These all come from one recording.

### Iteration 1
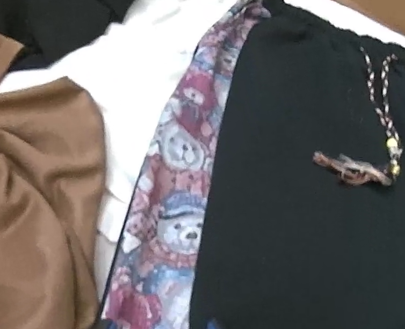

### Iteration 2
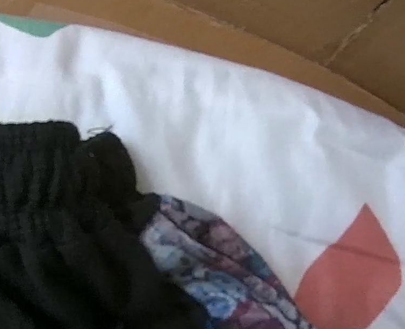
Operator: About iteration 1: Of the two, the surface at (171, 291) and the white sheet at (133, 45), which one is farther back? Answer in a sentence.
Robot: Looking at the surface at (171, 291) and the white sheet at (133, 45), the one further back is the white sheet at (133, 45).
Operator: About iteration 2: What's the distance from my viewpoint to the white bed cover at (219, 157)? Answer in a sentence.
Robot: The white bed cover at (219, 157) is at a depth of 7.5 in.
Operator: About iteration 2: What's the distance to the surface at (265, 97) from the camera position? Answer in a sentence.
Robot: Looking through the camera, the surface at (265, 97) is about 8.0 in away.
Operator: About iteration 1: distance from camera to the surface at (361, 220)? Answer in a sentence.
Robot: The estimated depth of the surface at (361, 220) from the camera is 11.5 in.
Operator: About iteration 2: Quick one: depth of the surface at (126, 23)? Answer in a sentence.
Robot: In camera coordinates, the surface at (126, 23) has a depth of 8.6 in.
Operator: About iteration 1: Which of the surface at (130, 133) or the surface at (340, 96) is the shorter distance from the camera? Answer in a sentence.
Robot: Of the surface at (130, 133) and the surface at (340, 96), nearest the camera position is the surface at (130, 133).
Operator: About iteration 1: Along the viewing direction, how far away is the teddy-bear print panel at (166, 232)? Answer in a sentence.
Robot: The teddy-bear print panel at (166, 232) has a depth from the camera of 9.6 in.
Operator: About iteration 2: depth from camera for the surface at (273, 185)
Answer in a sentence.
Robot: The distance between the lens and the surface at (273, 185) is 7.5 in.
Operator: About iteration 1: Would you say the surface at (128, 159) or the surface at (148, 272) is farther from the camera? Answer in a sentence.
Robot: Comparing the surface at (148, 272) and the surface at (128, 159), the more distant object is the surface at (128, 159).
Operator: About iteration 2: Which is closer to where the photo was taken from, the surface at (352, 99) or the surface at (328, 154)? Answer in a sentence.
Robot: Looking at the surface at (352, 99) and the surface at (328, 154), what sits nearer the lens is the surface at (328, 154).
